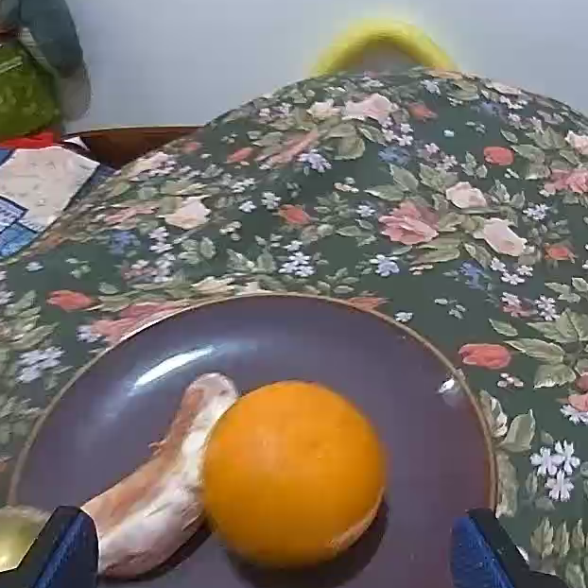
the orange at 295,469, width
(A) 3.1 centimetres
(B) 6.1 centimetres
(B) 6.1 centimetres
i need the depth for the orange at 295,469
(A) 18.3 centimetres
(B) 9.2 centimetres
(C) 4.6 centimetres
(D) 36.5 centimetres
(A) 18.3 centimetres
